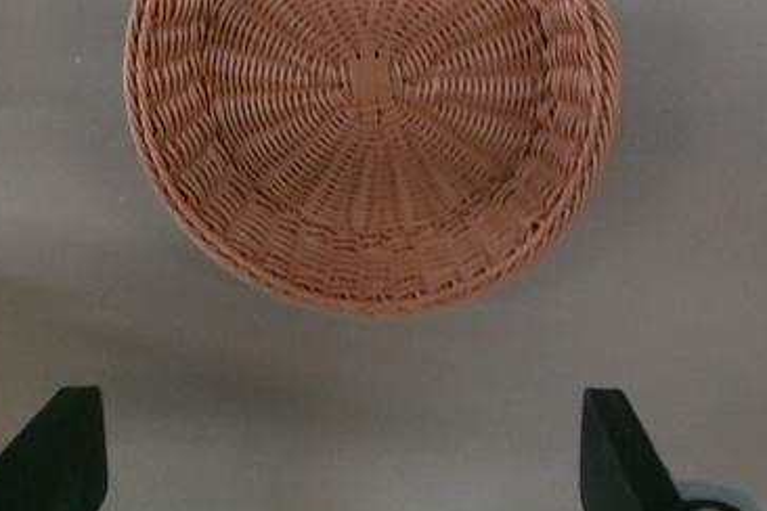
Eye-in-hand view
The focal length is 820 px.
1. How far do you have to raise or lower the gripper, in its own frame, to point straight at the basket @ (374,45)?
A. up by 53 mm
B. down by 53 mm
A
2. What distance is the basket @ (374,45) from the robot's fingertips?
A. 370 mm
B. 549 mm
A
